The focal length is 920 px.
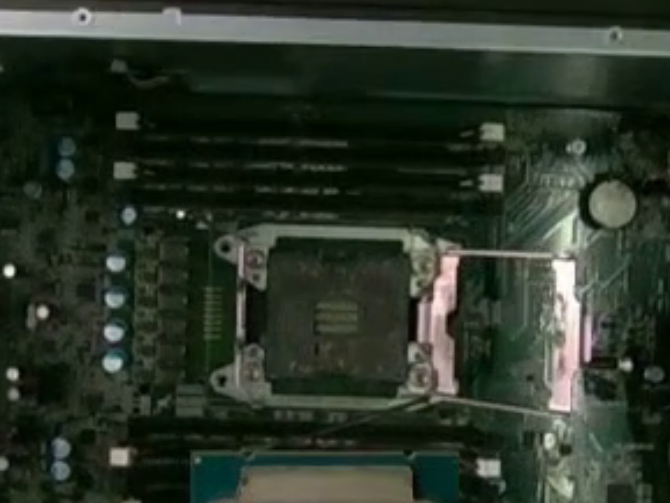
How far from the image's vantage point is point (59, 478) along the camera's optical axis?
0.37 metres

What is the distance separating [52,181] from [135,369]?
86mm

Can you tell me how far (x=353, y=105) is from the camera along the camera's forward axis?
0.39 meters

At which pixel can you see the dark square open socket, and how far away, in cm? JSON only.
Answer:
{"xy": [321, 316], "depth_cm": 38.5}

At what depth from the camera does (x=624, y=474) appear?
0.40m

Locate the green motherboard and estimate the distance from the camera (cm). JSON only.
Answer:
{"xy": [45, 397], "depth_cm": 37.4}

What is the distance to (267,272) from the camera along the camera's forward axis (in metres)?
0.38

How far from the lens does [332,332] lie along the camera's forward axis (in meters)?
0.39

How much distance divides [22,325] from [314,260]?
0.12 m

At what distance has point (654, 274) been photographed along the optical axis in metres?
0.40

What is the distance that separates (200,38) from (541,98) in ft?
0.61

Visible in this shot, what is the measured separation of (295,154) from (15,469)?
0.18 metres

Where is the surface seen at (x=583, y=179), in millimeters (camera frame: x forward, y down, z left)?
(395, -31, -104)

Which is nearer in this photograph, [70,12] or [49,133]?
[70,12]

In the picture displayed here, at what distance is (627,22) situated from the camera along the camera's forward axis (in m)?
0.24

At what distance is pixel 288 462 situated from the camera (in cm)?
16.0

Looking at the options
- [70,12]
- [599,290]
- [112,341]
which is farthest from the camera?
[599,290]

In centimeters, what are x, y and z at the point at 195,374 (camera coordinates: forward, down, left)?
(38.3, 5.1, 5.9)

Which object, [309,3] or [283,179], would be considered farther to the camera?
[283,179]
